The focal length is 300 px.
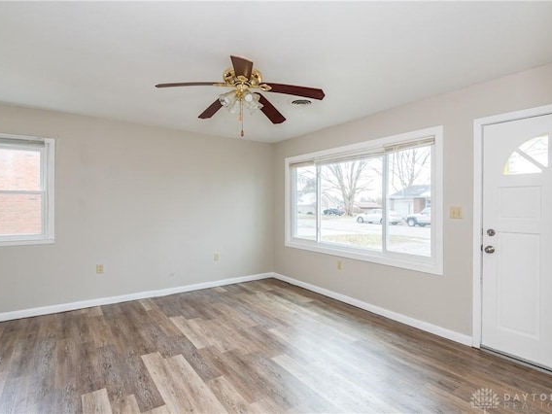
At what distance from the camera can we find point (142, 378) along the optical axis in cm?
230

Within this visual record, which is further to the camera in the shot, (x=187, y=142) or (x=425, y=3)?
(x=187, y=142)

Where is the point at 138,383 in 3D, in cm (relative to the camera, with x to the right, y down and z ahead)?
(-102, 131, 223)

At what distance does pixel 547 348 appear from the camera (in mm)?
2493

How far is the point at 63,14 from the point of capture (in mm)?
1785

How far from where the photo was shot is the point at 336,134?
4281 mm

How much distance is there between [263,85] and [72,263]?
3.34 metres

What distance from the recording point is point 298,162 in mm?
4990

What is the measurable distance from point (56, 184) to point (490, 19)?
175 inches

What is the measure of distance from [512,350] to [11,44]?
4.61m

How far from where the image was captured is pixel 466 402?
6.78 feet

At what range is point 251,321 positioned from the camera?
3462 mm

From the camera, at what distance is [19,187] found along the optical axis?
3.50m

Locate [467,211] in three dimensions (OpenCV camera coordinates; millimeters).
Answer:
(1813, 41, 2940)

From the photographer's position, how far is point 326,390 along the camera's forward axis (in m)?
2.19

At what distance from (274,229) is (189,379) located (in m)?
3.42

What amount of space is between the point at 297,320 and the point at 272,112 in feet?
7.54

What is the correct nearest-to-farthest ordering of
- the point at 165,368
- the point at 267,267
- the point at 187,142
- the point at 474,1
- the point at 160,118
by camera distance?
the point at 474,1 < the point at 165,368 < the point at 160,118 < the point at 187,142 < the point at 267,267

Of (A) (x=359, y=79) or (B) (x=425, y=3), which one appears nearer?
(B) (x=425, y=3)

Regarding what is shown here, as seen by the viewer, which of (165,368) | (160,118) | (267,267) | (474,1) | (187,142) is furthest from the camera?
(267,267)

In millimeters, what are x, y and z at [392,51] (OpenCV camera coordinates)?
(845, -1138, 2251)

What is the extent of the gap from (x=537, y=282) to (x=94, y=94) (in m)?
4.40

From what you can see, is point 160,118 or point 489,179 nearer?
point 489,179
